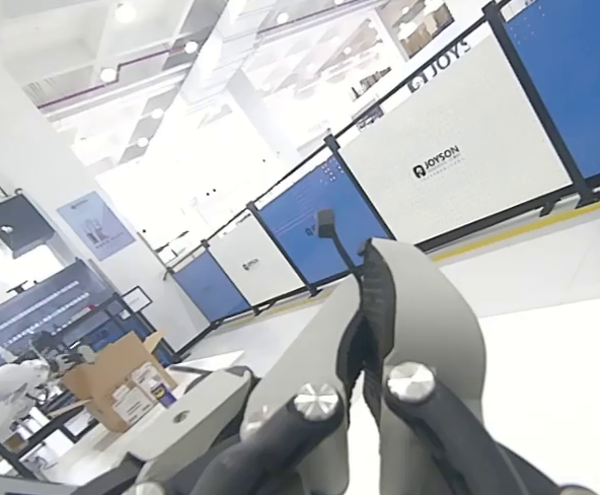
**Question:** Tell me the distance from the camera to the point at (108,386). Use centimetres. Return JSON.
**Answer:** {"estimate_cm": 165}

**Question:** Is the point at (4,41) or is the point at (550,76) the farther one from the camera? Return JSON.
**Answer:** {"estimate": "point at (4,41)"}

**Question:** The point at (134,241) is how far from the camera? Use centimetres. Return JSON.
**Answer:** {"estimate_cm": 466}

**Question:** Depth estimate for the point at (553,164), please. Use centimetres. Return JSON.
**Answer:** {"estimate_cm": 221}

